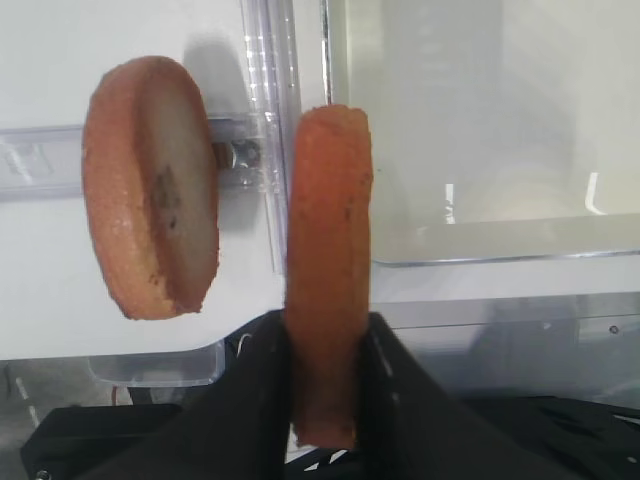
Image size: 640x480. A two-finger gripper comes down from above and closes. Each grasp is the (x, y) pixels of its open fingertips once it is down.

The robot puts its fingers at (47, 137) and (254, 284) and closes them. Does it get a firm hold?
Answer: Yes

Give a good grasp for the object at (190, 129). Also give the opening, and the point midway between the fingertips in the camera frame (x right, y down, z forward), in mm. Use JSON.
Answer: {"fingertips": [[57, 200], [248, 197]], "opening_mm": 65, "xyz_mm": [-57, -6, 168]}

